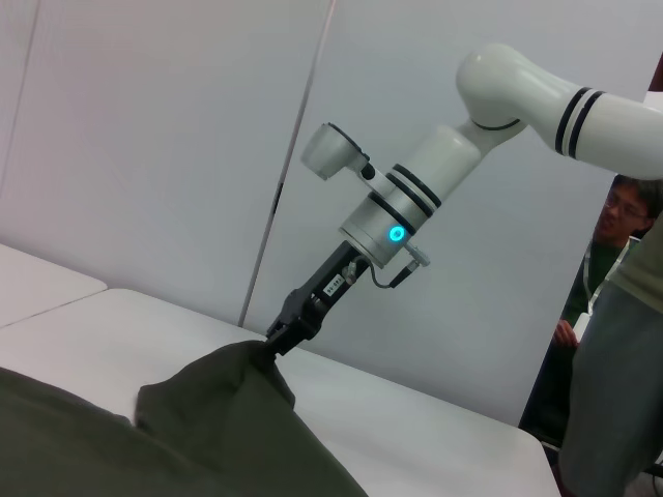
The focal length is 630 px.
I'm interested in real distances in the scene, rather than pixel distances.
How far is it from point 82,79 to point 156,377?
0.438 meters

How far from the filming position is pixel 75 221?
2.876 ft

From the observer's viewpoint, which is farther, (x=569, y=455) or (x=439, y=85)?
(x=569, y=455)

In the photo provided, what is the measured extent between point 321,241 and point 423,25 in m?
0.290

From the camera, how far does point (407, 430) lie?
27.01 inches

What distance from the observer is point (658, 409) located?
1045 mm

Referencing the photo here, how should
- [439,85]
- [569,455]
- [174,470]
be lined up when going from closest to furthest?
1. [174,470]
2. [439,85]
3. [569,455]

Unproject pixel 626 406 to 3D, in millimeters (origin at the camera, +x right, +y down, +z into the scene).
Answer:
(504, 258, 1066)

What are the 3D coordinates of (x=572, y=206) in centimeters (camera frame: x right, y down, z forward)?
(29.5, -5.4, 75.7)

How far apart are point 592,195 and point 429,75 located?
240 millimetres

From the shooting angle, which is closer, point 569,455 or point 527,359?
point 527,359

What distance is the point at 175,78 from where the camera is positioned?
81.9cm

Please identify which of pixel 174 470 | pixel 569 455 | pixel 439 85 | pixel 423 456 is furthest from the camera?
pixel 569 455

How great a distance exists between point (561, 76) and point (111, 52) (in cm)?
56.2

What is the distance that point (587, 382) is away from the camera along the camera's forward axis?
43.93 inches

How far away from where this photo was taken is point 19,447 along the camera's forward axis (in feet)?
1.478

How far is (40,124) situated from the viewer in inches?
33.99

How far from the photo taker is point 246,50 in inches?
31.36

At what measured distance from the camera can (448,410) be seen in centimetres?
77.5

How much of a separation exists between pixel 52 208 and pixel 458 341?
57.8 cm

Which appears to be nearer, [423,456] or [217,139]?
[423,456]

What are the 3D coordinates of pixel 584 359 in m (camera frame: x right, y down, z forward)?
(0.461, 0.191, 1.130)

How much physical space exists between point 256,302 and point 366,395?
0.200 meters
